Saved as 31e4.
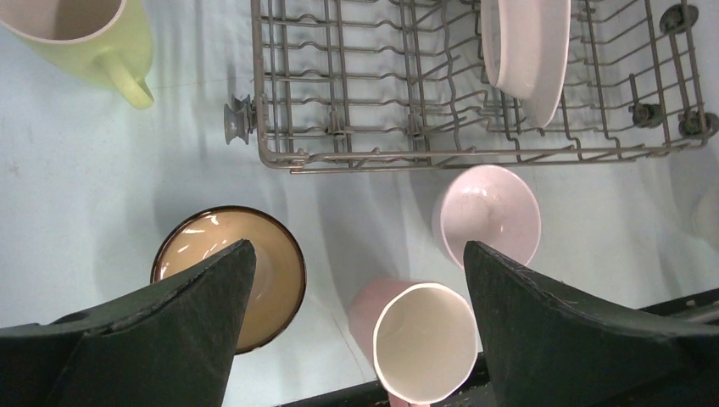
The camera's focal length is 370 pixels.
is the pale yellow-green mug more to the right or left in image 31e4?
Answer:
Left.
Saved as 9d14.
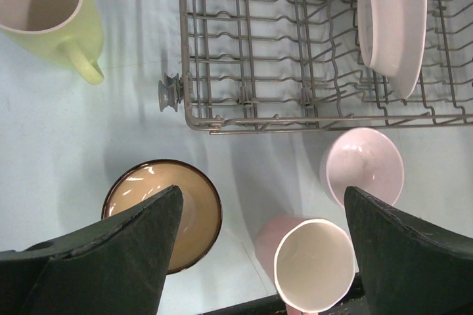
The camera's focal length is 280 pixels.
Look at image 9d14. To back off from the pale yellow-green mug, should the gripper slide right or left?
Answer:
Right.
